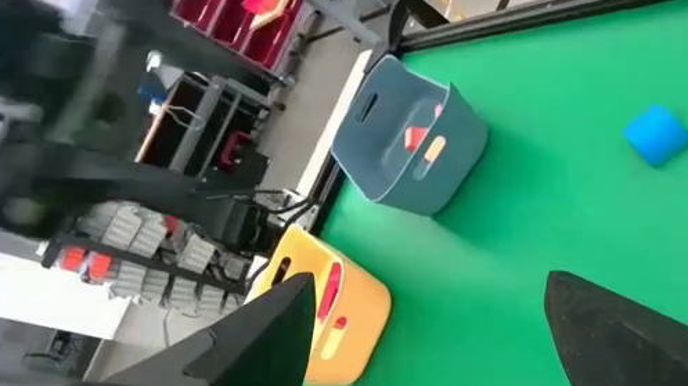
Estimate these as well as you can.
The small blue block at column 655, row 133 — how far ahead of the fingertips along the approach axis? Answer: 8.2 in
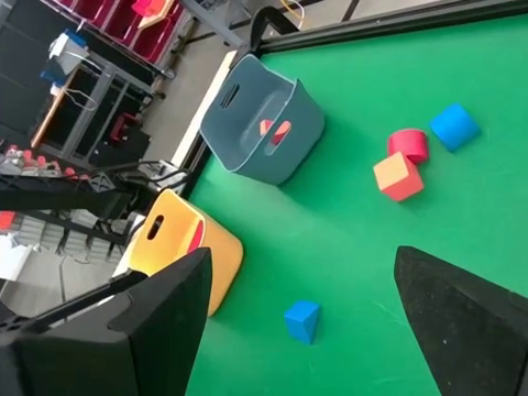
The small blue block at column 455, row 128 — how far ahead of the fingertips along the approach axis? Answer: 8.5 in
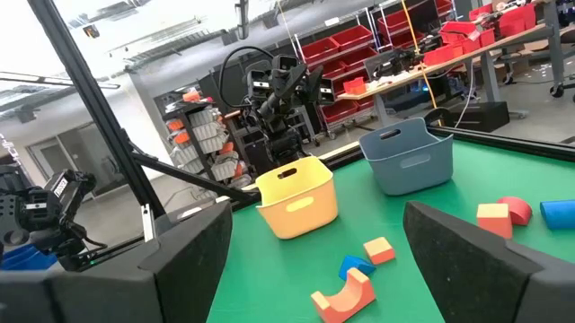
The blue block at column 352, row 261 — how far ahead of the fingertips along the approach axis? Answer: 7.8 in
